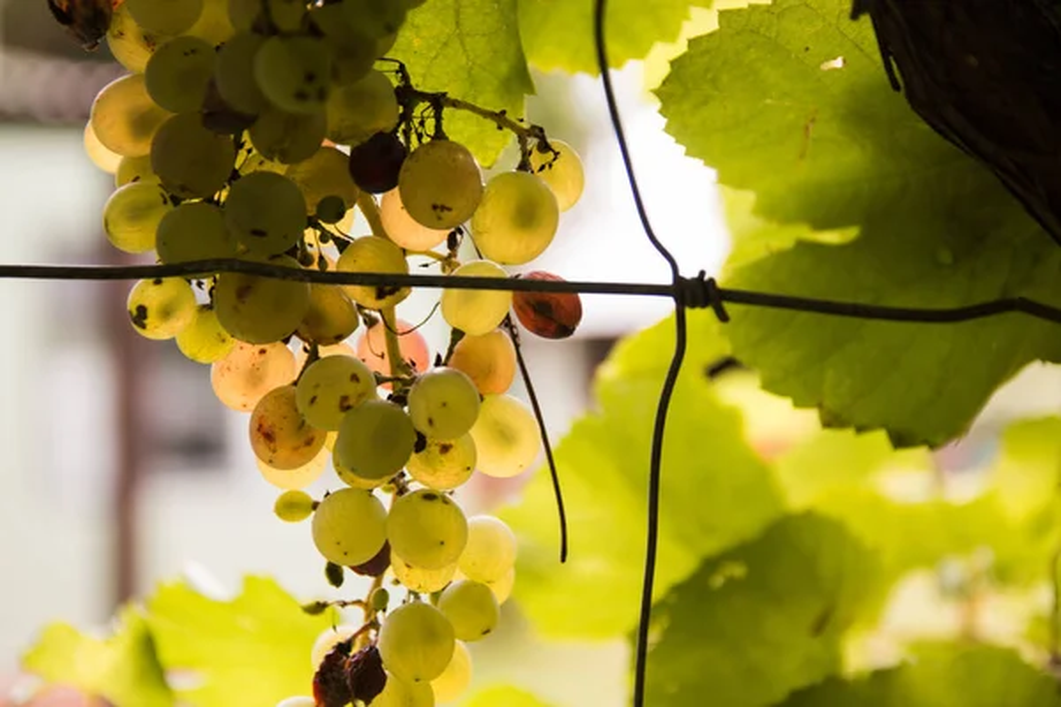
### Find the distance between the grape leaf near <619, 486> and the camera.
The grape leaf near <619, 486> sits about 40.9 cm away.

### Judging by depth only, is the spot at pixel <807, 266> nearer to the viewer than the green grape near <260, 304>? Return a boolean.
False

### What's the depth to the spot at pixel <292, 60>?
The depth is 24.9 cm.

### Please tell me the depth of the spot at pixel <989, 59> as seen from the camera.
Depth: 25.8 cm.

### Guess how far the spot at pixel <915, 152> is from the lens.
31.6 cm from the camera.

